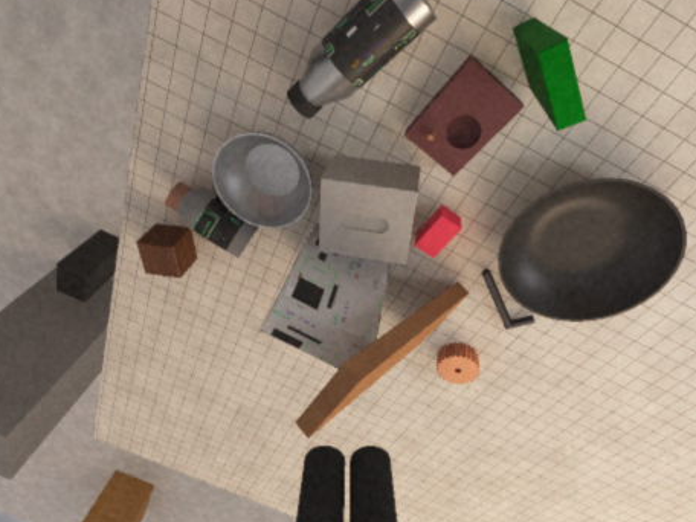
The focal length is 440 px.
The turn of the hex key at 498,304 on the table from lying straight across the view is 62 deg.
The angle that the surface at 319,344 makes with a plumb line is 90 deg.
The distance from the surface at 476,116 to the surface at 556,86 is 0.12 m.
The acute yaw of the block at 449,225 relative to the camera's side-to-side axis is 58 deg.
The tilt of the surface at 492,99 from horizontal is 0 deg.
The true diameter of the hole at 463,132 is 0.03 m.
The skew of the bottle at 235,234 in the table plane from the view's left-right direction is 33 deg.
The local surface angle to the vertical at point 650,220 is 52 deg.
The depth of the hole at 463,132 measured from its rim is 0.01 m.
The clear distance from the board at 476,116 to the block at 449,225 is 0.04 m.
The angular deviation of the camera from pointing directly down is 36 deg.
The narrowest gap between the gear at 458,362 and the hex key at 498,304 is 0.05 m.
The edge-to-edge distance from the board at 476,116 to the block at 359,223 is 0.02 m.
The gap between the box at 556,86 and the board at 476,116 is 0.01 m.
